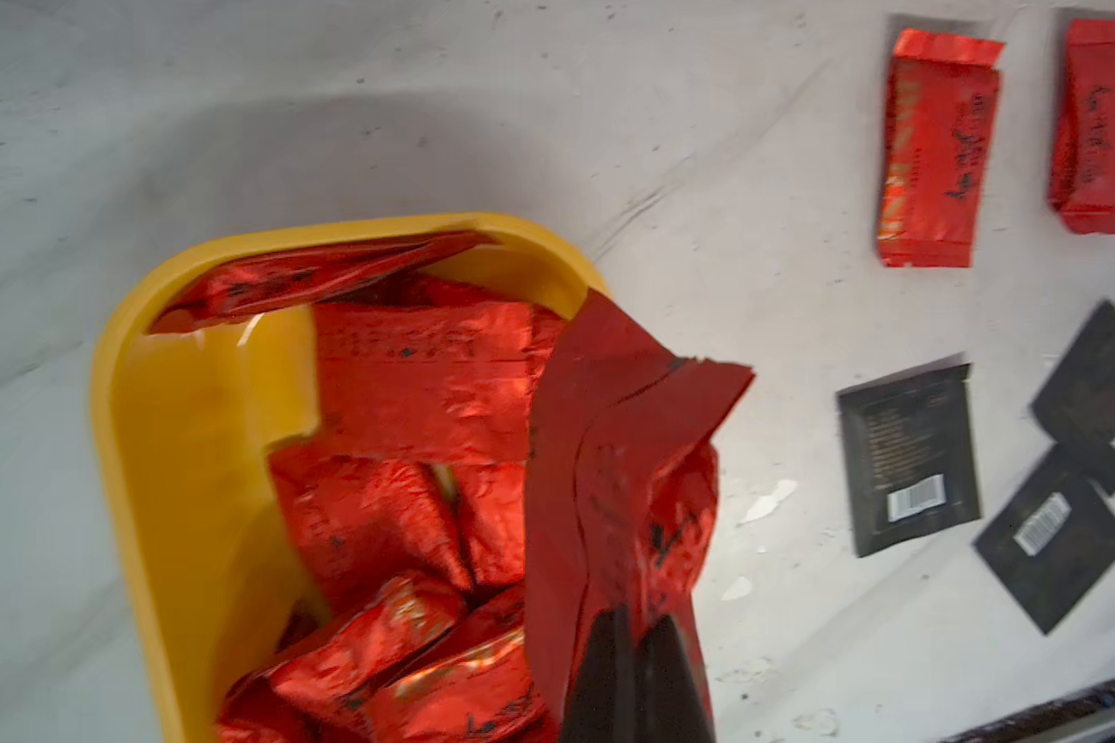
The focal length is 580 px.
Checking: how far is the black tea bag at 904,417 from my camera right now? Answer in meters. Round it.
It's 0.31 m away.
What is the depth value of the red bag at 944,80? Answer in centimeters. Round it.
The depth is 28 cm.
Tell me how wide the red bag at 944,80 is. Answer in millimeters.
About 52 mm across.
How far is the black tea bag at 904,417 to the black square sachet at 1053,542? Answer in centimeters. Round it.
They're about 14 cm apart.
